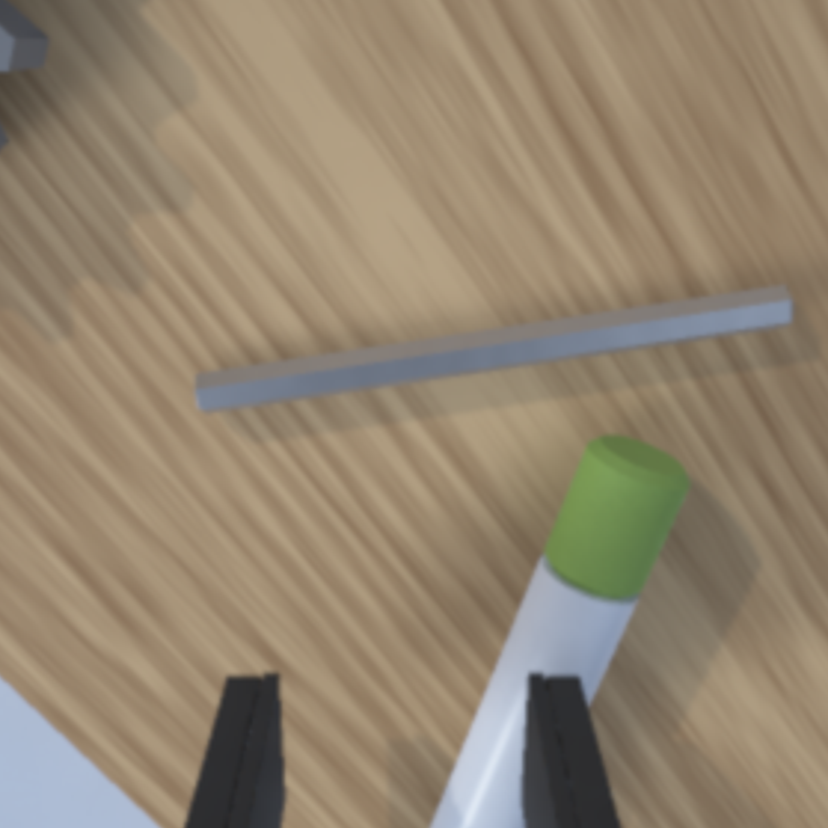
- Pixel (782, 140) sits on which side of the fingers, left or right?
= right
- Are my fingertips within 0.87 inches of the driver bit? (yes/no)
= No.
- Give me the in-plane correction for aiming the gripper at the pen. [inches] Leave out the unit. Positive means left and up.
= -0.4, -0.3
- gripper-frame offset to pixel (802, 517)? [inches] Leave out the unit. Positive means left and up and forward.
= -1.7, 0.7, 0.5
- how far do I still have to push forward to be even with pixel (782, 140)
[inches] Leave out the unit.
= 0.5
